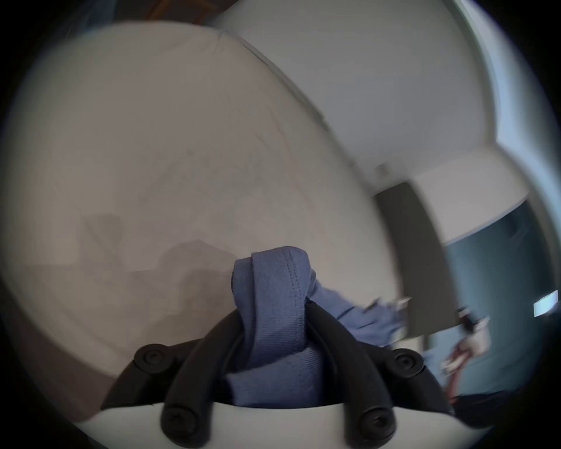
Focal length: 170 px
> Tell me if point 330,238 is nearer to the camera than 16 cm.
no
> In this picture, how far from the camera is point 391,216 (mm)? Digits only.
1412
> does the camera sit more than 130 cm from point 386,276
no
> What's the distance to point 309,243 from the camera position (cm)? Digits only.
30.0
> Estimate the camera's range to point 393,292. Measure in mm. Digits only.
825
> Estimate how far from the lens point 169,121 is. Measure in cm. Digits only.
16.0
